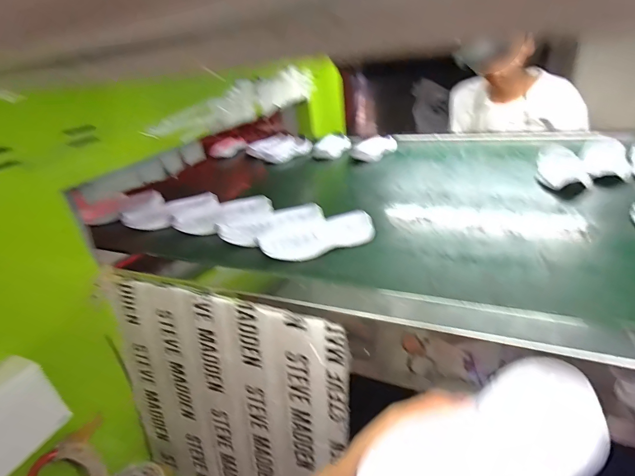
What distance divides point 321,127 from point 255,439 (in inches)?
34.84

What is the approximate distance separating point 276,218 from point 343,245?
13.1cm

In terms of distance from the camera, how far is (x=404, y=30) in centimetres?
7.2

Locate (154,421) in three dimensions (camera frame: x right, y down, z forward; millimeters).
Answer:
(-251, 283, 552)

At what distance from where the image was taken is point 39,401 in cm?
37.6

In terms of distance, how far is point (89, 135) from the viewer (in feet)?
1.507

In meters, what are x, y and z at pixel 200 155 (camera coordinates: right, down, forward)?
(-0.217, -0.153, 0.665)

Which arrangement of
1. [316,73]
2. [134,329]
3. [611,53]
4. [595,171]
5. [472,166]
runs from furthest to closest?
[611,53] → [316,73] → [472,166] → [595,171] → [134,329]

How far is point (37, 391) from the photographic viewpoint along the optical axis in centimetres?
37.5

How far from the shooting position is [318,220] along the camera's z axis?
0.532 meters

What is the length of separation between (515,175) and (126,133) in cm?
63.4

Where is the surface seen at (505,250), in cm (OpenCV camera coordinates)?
(22.9, 1.5, 43.5)

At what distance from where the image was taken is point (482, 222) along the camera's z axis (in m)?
0.508

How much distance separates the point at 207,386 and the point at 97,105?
38.1cm

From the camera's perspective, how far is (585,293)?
351 mm

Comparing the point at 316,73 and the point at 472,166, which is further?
the point at 316,73

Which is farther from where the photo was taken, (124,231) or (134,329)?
(124,231)

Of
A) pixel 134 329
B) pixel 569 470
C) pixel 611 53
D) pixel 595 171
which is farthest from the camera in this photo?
pixel 611 53

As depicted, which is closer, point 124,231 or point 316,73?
point 124,231

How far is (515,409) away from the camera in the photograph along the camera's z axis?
0.769ft

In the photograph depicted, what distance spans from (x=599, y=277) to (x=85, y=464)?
649mm

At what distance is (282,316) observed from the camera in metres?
0.389

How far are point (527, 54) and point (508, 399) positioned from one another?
120.3 cm
